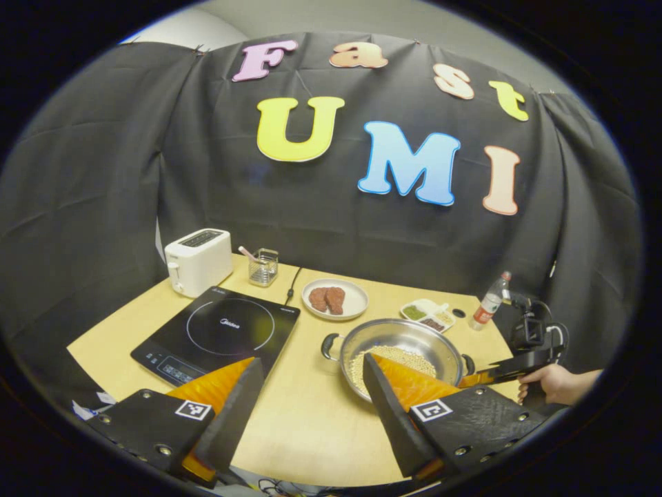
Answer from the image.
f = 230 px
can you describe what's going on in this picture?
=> a light wooden table is set up with kitchen things like a toaster, a cooktop and a metal pan, in front of a black curtain with colorful letters on it. a two-jawed gripper reaches in from the bottom, and a hand holds another device on the right.
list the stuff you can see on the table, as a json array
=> ["toaster", "cooktop", "small clear container", "plate with brownish-red pieces of food", "metal pan", "divided dish", "bottle"]
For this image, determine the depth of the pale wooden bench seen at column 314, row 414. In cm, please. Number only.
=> 29.4
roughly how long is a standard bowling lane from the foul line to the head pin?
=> it's about 60 feet, or a bit over 18 meters.
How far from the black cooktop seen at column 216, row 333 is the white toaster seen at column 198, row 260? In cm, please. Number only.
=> 25.9
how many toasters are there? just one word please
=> one
